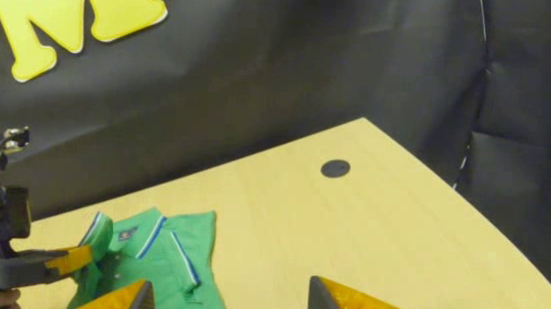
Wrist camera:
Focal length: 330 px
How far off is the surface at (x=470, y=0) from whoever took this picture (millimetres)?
602
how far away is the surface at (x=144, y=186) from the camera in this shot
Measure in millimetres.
674
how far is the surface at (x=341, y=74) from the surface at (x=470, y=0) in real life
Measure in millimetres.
438
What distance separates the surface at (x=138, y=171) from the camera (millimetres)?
650
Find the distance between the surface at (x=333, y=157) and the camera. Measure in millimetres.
614
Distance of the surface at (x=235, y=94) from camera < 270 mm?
nope
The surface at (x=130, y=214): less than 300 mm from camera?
nope
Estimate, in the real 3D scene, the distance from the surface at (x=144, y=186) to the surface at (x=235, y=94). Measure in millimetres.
313
